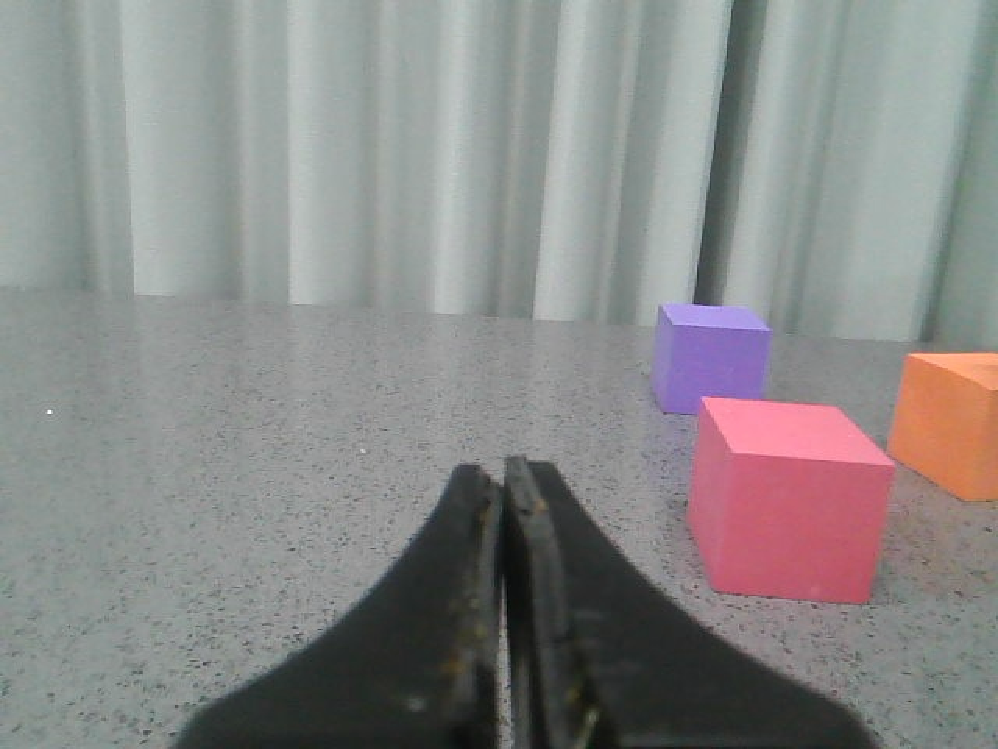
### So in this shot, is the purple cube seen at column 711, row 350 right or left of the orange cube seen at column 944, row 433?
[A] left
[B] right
A

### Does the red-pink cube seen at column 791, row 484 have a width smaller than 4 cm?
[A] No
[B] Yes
A

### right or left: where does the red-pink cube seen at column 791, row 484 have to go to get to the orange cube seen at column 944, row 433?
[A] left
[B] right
B

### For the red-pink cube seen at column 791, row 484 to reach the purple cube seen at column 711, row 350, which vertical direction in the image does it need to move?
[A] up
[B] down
A

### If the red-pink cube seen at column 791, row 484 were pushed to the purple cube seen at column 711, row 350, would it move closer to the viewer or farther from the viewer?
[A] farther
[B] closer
A

